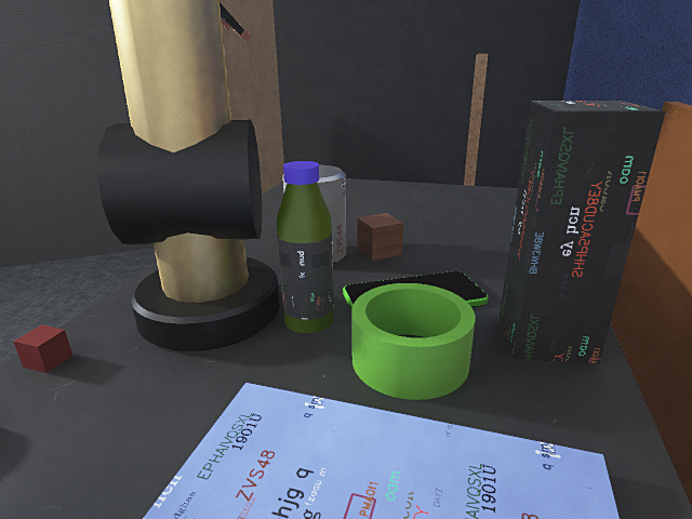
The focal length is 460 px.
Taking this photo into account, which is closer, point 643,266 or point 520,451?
point 520,451

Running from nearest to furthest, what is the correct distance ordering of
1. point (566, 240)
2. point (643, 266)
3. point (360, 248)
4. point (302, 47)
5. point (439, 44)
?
point (566, 240) → point (360, 248) → point (643, 266) → point (302, 47) → point (439, 44)

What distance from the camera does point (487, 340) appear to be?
0.417m

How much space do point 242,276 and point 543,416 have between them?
0.280 meters

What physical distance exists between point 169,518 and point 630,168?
359mm

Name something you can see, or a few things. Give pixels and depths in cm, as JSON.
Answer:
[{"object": "bottle", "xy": [305, 251], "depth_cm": 39.6}, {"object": "cube", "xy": [43, 348], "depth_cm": 37.7}]

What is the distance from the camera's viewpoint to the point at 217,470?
272 millimetres

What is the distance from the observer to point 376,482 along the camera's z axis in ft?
0.863

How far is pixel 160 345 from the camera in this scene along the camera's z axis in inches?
16.01

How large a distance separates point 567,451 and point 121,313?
16.27 inches

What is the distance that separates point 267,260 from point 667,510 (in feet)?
1.475

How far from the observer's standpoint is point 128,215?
36.7cm

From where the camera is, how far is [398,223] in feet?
1.878

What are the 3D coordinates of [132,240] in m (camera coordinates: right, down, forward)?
(-0.181, -0.016, 0.391)

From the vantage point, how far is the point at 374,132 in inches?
105.75

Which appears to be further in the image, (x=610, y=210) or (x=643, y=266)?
(x=643, y=266)

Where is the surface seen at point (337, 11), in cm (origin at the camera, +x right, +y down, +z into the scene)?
(-4.2, -127.4, 236.7)

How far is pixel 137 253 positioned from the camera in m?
2.467
